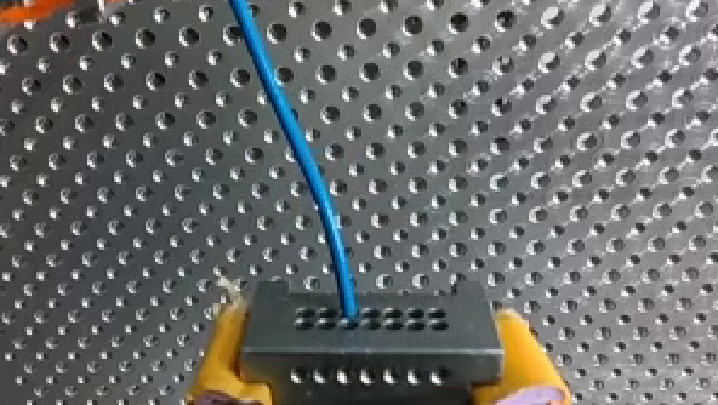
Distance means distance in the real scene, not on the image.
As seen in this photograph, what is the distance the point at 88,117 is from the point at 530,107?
21.0cm

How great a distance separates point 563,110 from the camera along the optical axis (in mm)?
339

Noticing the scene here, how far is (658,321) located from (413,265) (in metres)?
0.140

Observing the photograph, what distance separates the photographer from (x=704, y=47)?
32.1 centimetres

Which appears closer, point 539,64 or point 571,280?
point 539,64

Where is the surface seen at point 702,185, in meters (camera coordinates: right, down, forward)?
(0.167, -0.008, 0.355)

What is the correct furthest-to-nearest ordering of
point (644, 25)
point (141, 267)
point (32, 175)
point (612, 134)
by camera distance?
point (141, 267)
point (32, 175)
point (612, 134)
point (644, 25)

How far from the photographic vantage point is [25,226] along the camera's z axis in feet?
1.283

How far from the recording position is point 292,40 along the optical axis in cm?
32.9

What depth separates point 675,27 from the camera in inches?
12.50

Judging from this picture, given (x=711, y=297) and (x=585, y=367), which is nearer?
(x=711, y=297)

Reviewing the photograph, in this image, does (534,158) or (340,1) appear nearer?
(340,1)

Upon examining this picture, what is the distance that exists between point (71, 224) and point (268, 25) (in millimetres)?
157

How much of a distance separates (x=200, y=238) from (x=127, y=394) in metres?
0.133

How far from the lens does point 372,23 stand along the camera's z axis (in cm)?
32.6

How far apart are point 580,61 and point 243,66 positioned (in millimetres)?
152

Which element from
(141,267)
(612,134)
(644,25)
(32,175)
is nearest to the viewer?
(644,25)

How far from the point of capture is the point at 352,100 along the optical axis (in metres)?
0.343

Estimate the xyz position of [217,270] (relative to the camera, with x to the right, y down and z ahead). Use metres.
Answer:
(-0.078, 0.037, 0.399)

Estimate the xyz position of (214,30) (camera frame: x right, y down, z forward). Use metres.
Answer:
(-0.064, -0.077, 0.329)

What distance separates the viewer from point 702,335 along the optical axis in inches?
15.90

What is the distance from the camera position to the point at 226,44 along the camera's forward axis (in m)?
0.332

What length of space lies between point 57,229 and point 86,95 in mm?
83
